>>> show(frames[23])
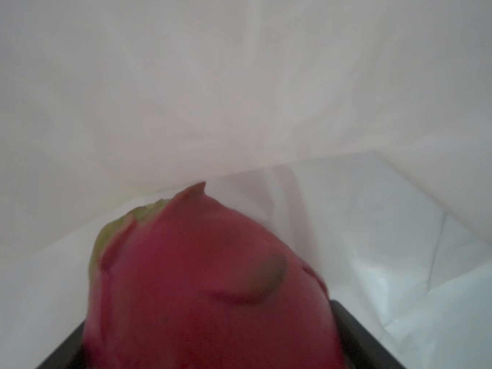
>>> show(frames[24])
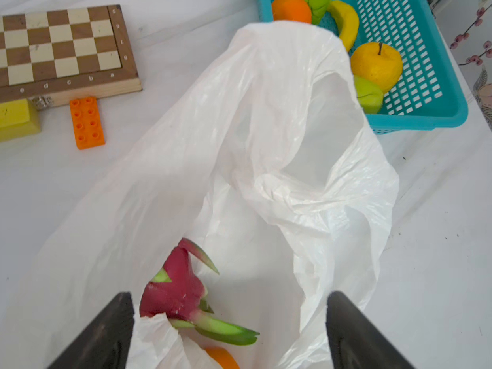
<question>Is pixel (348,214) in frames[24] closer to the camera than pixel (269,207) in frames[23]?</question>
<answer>nope</answer>
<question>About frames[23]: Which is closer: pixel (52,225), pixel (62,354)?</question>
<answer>pixel (62,354)</answer>
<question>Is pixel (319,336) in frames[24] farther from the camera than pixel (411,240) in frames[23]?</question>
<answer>yep</answer>
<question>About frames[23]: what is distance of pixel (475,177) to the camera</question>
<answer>5.2 in</answer>
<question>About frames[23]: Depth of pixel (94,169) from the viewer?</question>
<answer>5.0 in</answer>
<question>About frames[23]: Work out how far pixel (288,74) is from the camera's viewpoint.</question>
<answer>4.8 in</answer>
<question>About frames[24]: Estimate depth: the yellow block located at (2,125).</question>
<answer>11.0 in</answer>
